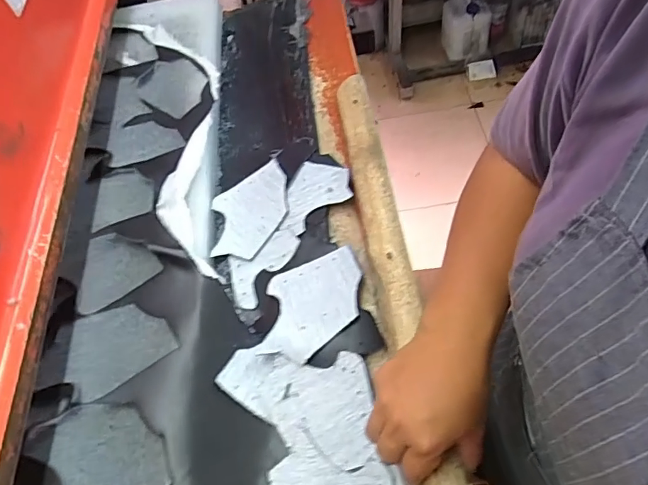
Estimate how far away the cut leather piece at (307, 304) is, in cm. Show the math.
Endpoints: (348, 247), (256, 354)
Physical span ≈ 15.0 cm
Apparent span = sqrt((348 - 256)^2 + (354 - 247)^2) = 141 px
Focal length ≈ 480 px
Depth = focal length * physical span / apparent span = 480 * 15.0 / 141 = 51.1 cm
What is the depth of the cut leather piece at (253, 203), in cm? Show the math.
Endpoints: (275, 159), (211, 257)
Physical span ≈ 14.7 cm
Apparent span = sqrt((275 - 211)^2 + (257 - 159)^2) = 117 px
Depth = focal length * physical span / apparent span = 480 * 14.7 / 117 = 60.3 cm
